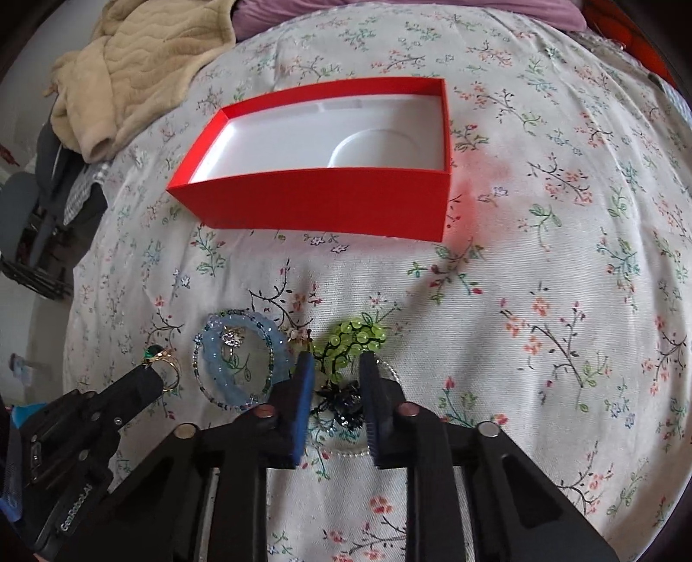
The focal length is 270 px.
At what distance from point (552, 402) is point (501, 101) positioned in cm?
23.5

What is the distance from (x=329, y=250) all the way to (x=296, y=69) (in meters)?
0.263

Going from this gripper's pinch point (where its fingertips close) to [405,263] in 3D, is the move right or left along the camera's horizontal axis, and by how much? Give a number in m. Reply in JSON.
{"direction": "right", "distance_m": 0.036}

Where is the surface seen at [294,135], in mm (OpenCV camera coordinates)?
(-31, -109, 160)

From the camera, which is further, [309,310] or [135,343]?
[135,343]

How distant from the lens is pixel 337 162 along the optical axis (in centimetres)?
14.2

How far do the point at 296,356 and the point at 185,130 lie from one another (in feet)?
1.319

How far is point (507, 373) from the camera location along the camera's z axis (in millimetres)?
108

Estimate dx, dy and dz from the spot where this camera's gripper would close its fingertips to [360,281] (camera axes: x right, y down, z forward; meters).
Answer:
(0.011, -0.043, 0.018)

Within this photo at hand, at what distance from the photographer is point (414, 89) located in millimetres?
131

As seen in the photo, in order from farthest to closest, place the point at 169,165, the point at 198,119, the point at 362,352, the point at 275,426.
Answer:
the point at 198,119 → the point at 169,165 → the point at 362,352 → the point at 275,426

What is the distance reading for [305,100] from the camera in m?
0.160

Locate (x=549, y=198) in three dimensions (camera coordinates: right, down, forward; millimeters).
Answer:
(137, -61, 124)

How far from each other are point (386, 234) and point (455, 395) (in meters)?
0.096

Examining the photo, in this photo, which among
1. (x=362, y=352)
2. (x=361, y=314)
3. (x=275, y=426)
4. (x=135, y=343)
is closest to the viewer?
(x=275, y=426)

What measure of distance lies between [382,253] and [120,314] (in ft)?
0.840

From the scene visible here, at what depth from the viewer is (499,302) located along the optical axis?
11.8 centimetres

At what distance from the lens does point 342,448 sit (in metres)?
0.122

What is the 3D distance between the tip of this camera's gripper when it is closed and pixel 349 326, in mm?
21

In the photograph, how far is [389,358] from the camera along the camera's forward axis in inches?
5.18

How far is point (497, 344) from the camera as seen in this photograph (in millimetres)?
113

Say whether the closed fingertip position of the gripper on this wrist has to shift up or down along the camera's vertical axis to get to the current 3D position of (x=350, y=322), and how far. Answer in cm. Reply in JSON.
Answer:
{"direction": "up", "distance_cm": 2.0}

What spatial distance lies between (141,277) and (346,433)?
0.230 m

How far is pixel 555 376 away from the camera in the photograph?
0.098 m

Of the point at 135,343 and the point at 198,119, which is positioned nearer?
the point at 135,343

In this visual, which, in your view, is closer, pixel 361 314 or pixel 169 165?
pixel 361 314

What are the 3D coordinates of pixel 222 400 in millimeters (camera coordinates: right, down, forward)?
(-75, 70, 149)
